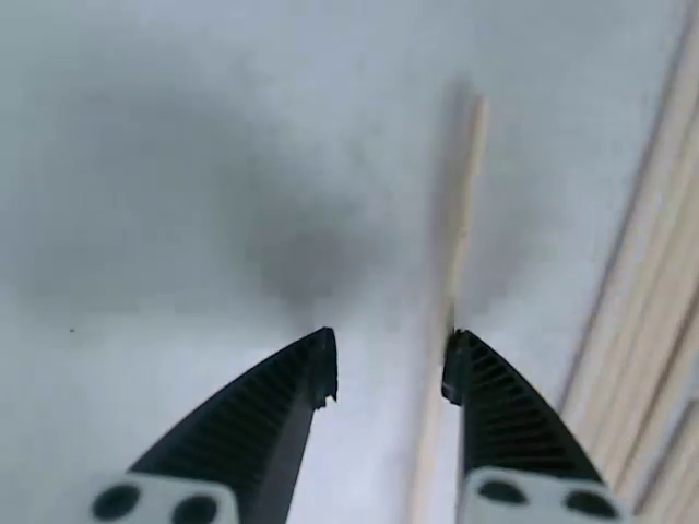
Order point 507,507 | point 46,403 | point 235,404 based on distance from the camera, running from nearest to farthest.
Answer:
point 507,507 < point 235,404 < point 46,403

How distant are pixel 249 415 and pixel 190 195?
0.059m

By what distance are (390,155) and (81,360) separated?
0.102 m

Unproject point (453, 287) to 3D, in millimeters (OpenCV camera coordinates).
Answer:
(27, 7, 143)

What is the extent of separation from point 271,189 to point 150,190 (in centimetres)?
3.0

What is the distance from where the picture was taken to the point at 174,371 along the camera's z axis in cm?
14.1

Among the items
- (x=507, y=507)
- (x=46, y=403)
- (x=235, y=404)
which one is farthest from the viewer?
(x=46, y=403)

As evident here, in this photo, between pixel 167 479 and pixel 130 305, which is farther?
pixel 130 305

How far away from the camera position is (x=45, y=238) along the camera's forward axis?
0.124m

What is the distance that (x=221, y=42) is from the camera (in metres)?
0.116

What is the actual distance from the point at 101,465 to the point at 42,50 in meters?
0.115

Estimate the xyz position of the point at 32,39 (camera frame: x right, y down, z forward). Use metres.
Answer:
(-0.073, -0.050, 0.109)

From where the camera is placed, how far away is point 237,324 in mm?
139

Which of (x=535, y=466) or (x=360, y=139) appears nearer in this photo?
(x=535, y=466)

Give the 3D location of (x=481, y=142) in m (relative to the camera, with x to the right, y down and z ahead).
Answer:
(0.032, -0.032, 0.130)

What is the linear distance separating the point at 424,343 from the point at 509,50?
0.272ft

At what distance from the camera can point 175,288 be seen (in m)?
0.134

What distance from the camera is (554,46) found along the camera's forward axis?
0.124 metres

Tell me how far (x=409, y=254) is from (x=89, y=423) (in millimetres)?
105

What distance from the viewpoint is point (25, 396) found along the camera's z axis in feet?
0.443

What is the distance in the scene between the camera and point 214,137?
12.2 centimetres

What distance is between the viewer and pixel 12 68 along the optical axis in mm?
110

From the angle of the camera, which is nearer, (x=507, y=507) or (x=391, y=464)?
(x=507, y=507)
